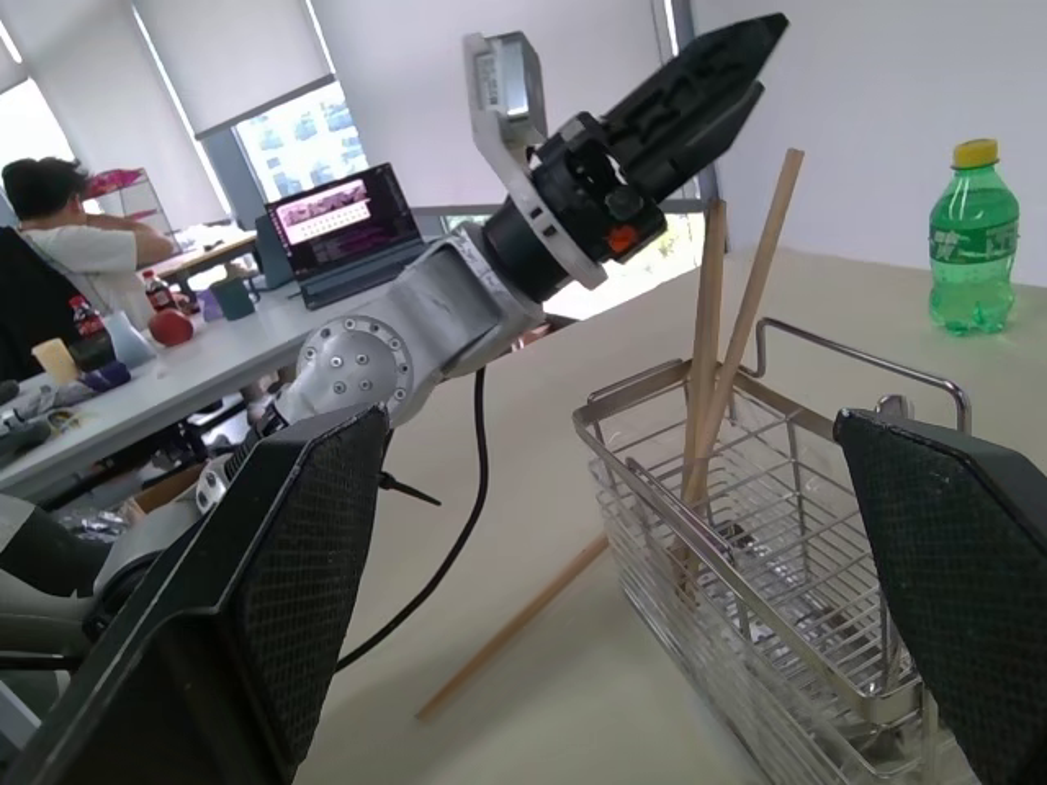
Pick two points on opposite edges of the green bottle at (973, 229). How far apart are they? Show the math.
Real span ≈ 16.2 cm
Edges: (966, 335), (980, 139)
Span in the image = √((980 - 966)² + (335 - 139)²) = 196 px
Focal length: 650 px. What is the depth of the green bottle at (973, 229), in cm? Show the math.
Distance from the camera = focal length × real span / span in the image = 650 × 16.2 / 196 = 53.7 cm
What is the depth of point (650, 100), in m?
0.249
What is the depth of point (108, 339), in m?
1.322
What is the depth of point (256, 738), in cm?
6.4
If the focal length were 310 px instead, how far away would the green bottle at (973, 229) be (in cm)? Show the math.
Distance from the camera = focal length × real span / span in the image = 310 × 16.2 / 196 = 25.6 cm
